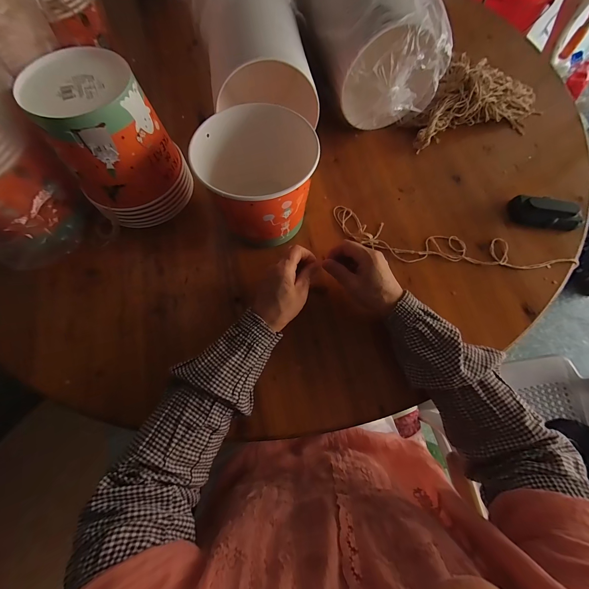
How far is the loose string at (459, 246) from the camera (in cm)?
43.7
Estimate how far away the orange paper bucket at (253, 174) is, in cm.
40.8
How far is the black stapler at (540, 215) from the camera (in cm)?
45.4
